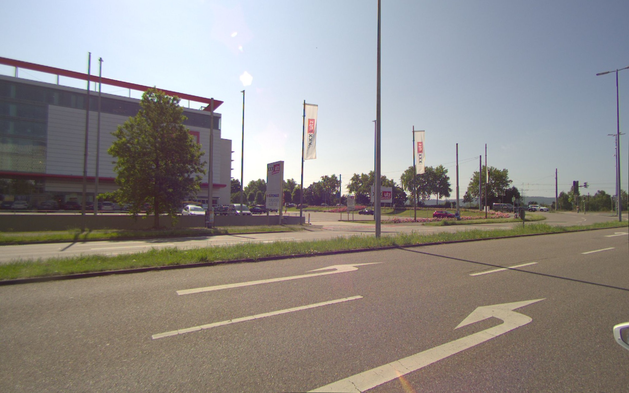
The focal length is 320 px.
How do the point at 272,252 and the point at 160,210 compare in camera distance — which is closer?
the point at 272,252

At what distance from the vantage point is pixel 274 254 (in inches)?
319

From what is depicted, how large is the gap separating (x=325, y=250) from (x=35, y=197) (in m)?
69.2

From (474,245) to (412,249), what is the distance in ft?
9.42

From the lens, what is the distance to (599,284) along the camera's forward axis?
596cm

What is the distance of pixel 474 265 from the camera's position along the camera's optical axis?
297 inches

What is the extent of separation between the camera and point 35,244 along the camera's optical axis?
44.5ft

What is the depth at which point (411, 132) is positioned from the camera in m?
39.5

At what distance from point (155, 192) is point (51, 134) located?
62.4 metres

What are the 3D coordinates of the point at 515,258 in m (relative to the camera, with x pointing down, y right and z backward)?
(1.55, 5.34, -8.70)

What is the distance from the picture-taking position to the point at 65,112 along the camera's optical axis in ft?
222

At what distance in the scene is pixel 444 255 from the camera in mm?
8854

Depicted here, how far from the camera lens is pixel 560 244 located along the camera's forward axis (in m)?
11.6

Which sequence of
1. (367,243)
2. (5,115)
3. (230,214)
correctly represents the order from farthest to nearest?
(5,115) → (230,214) → (367,243)

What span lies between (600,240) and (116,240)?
2141 cm

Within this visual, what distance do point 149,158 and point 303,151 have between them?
511 inches

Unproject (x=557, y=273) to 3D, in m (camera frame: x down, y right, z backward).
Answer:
(1.52, 5.09, -6.82)

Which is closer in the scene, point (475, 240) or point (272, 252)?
point (272, 252)

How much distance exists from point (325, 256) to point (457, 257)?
3.53 metres

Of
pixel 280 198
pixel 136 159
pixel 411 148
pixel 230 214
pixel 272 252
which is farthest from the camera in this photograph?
pixel 411 148

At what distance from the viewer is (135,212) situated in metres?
24.3

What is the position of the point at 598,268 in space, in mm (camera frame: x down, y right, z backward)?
(1528, 6476, -7428)

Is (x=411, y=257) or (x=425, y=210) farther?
(x=425, y=210)
